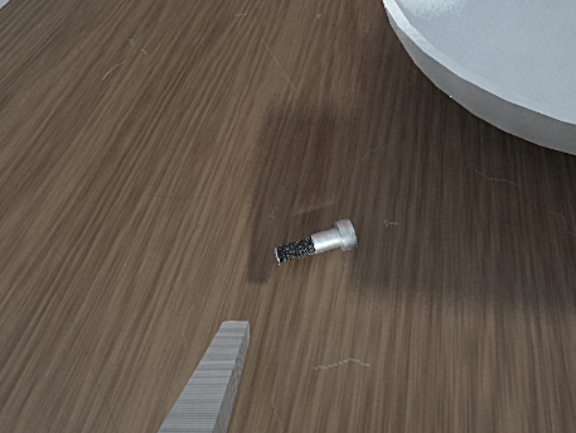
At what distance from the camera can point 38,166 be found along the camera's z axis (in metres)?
0.131

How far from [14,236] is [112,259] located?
0.031 m

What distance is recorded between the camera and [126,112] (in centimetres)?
14.0

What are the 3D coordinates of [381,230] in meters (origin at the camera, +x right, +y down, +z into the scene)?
(0.024, 0.004, 0.103)

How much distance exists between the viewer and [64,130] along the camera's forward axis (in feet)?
0.457

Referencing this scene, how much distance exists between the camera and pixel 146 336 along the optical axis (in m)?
0.096

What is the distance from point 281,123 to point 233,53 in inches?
1.67

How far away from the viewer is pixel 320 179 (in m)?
0.115

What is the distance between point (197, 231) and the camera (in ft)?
0.362

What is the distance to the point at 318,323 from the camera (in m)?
0.092

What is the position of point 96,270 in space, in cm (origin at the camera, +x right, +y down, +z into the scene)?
(-4.9, 1.4, 10.8)

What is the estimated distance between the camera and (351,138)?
0.400 ft
